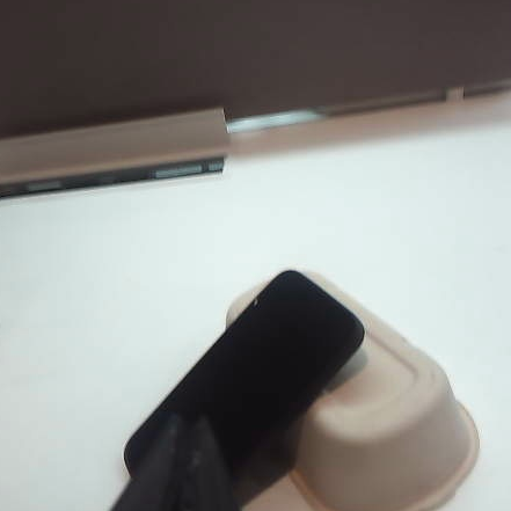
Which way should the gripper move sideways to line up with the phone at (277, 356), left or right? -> Right.
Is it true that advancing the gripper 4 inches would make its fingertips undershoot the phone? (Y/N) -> Y.
